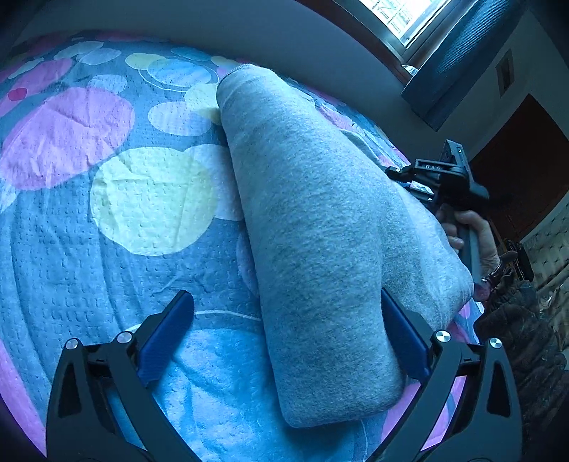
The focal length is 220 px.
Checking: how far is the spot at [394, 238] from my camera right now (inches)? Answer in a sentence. Relative to the camera, the spot at [394, 238] sits at a depth of 4.1 in.
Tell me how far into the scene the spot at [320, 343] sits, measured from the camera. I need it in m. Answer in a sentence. The camera is separated from the spot at [320, 343] by 0.080 m.
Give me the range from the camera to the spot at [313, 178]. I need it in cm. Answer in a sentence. The estimated depth of the spot at [313, 178] from the camera is 10.5 cm.
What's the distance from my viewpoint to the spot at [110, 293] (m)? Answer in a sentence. The distance between the lens and the spot at [110, 293] is 0.081 m.
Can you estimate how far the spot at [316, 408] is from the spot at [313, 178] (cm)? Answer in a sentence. The real-world distance between the spot at [313, 178] and the spot at [316, 408] is approximately 10.7 cm.
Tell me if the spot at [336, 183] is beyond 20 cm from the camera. no
